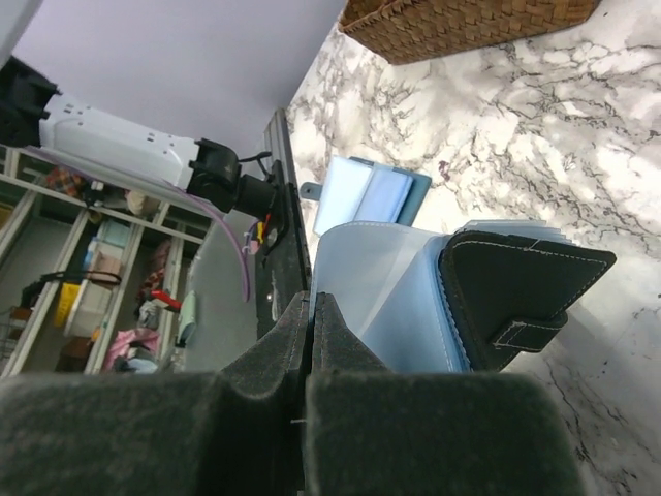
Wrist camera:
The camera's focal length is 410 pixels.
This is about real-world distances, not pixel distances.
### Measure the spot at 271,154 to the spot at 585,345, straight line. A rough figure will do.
661 millimetres

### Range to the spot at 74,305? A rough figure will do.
2132 millimetres

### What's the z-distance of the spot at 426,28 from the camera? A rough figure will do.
354 millimetres

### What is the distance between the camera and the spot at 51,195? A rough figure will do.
2413 millimetres

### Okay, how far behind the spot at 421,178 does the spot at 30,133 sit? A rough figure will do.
150 millimetres

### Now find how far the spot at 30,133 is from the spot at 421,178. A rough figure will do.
493 millimetres

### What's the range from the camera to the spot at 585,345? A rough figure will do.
204 millimetres

